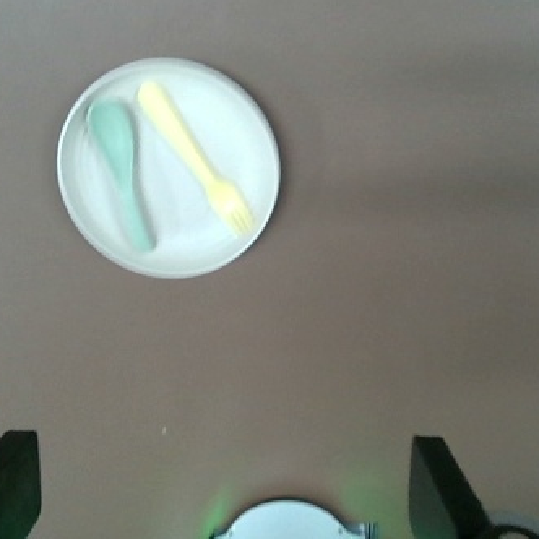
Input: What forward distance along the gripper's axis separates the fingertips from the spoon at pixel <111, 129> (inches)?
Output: 16.1 in
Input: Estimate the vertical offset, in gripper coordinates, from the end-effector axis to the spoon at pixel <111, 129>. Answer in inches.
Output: 4.8 in up
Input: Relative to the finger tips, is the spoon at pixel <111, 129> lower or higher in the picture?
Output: higher
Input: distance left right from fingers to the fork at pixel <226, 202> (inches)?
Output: 1.1 in to the left
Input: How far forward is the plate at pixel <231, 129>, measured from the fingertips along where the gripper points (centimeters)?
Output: 41.1 cm
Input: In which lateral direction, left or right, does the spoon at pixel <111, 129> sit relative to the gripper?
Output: left
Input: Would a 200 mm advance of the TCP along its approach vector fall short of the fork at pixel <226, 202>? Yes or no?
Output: yes
